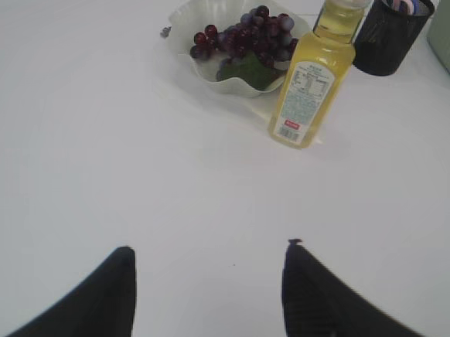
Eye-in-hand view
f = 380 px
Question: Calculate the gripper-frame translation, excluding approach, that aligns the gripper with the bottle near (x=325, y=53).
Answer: Adjust 11.8 cm to the right and 4.7 cm up.

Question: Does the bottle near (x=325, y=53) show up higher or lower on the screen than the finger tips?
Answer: In the 2D image, the bottle near (x=325, y=53) appears higher than the finger tips.

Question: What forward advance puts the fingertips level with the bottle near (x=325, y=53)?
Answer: That'd be 30.0 cm.

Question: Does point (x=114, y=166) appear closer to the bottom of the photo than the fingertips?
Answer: No.

